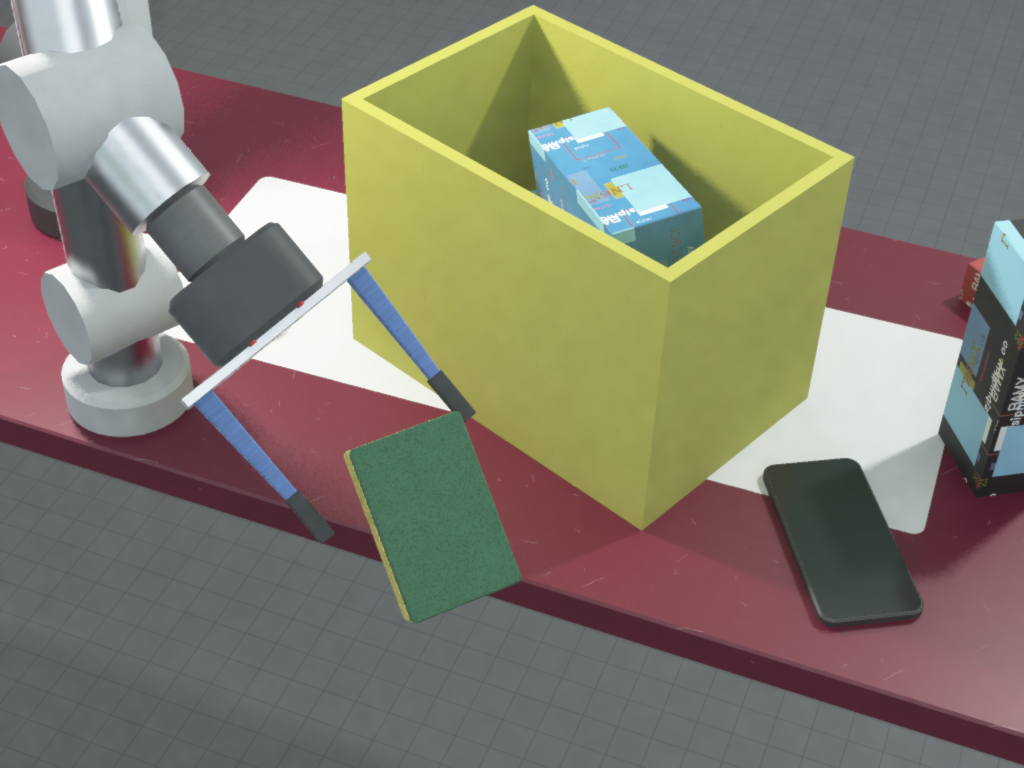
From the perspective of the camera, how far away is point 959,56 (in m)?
3.261

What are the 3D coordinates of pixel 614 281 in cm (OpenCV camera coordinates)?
(6.5, -6.5, 104.2)

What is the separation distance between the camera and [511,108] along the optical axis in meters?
1.295

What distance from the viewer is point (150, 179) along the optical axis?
2.882ft

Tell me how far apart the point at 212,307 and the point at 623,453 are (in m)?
0.347

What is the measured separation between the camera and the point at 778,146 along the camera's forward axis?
1.147m

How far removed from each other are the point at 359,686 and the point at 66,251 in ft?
3.338

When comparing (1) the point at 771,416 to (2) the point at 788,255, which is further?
(1) the point at 771,416

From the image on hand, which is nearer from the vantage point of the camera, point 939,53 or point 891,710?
point 891,710

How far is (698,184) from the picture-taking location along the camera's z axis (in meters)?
1.220

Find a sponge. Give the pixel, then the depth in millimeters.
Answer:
(432, 517), 911 millimeters

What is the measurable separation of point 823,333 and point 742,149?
0.215 metres

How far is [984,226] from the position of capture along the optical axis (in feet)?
9.239

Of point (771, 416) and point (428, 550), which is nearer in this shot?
point (428, 550)

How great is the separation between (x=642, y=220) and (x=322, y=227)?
415 millimetres

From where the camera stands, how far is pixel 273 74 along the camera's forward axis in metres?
3.135

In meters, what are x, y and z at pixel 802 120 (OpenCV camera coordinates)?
(0.545, -0.495, 3.061)

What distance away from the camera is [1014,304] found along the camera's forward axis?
42.97 inches
